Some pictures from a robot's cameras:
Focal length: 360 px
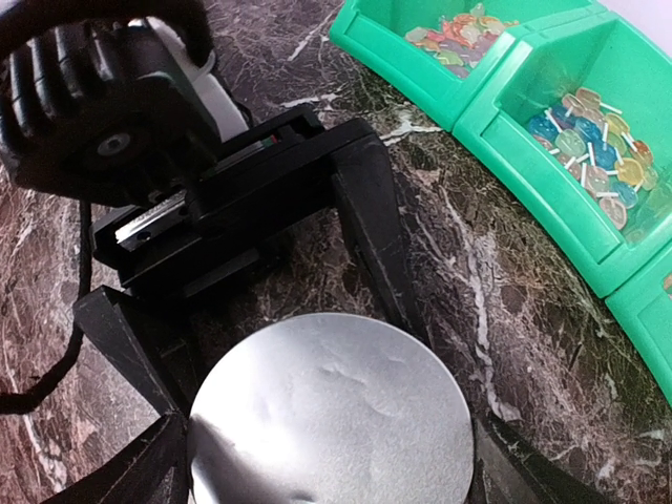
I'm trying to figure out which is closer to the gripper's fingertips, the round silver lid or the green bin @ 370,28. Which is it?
The round silver lid

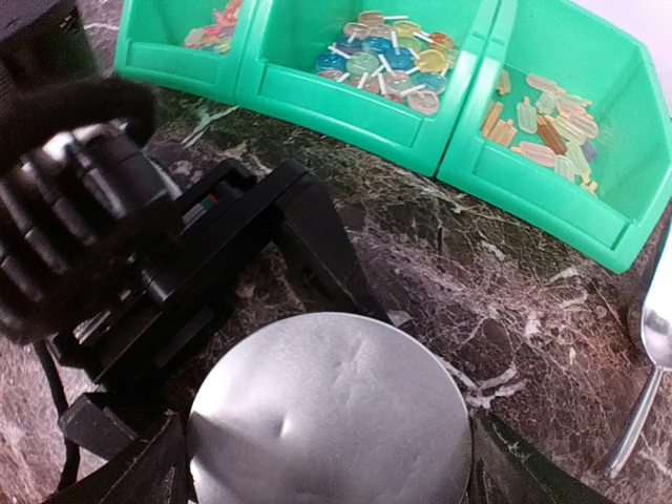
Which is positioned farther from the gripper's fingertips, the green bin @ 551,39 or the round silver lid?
The green bin

